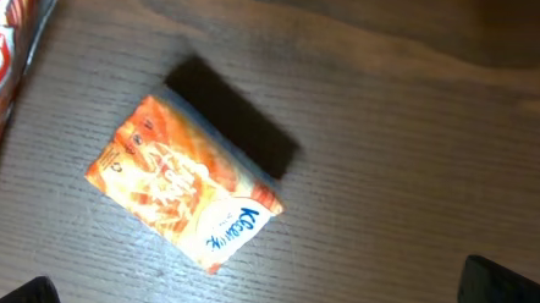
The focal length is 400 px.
Prompt: How far left or right should I steer the arm to line up with the wrapper located at (x=170, y=170)?
Response: Left by 1.2 in.

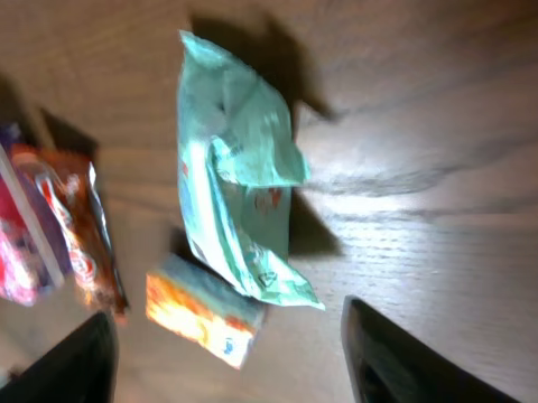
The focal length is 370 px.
Prompt: How far left or right should I steer the arm to line up with the pale green packet?
Response: Right by 0.3 in.

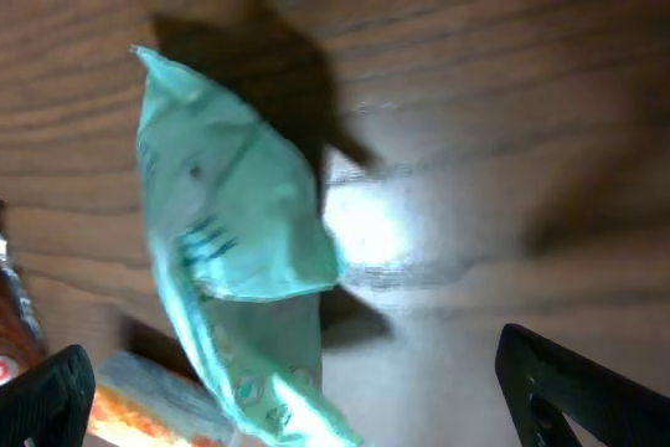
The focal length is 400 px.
Prompt: How far left or right should I steer the arm to line up with the pale green packet?
Response: Left by 0.4 in.

